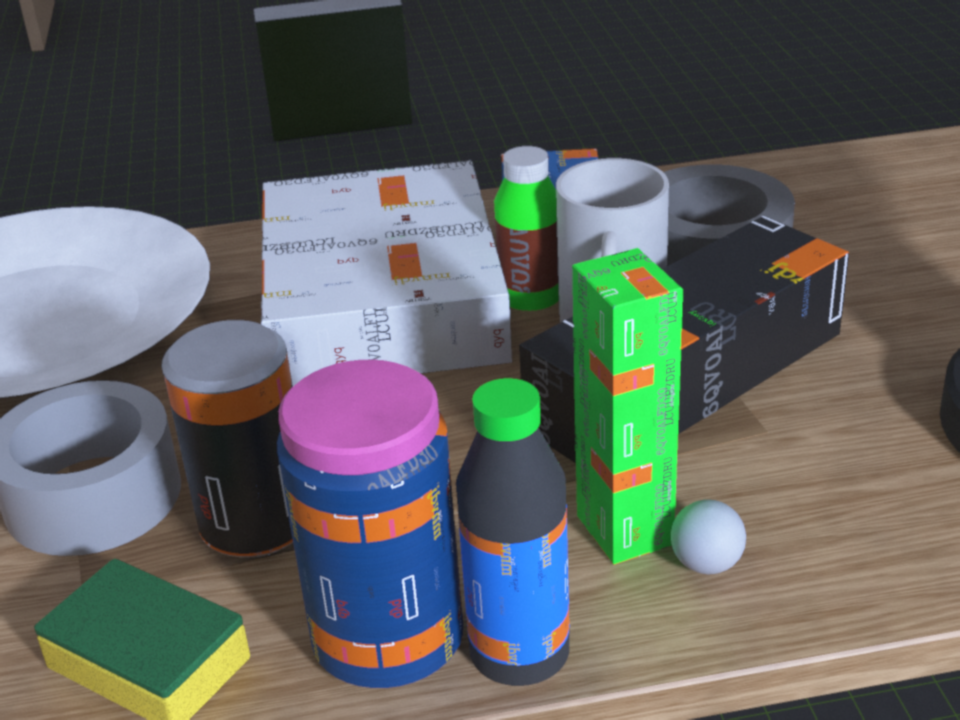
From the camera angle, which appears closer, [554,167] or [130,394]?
[130,394]

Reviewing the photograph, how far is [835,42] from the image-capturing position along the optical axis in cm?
361.6

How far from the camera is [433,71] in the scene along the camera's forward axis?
3603 mm

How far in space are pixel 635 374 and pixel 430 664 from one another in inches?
6.97

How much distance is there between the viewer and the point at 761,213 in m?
0.971

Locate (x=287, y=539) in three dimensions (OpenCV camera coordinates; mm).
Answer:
(-108, 101, 771)

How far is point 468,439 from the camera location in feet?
2.796

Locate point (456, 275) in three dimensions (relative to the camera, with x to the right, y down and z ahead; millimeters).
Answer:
(-16, -56, 910)

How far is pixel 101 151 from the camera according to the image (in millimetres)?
3308

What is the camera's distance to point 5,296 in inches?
40.12

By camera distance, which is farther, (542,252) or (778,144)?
(778,144)

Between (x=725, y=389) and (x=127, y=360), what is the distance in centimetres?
40.7

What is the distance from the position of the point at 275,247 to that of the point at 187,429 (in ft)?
0.842

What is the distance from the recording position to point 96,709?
0.688 m

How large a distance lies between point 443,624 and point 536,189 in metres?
0.353

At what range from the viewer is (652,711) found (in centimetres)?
68.9

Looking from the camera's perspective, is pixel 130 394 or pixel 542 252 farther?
pixel 542 252

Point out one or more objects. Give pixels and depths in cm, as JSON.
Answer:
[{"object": "ball", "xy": [708, 536], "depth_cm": 71.9}]
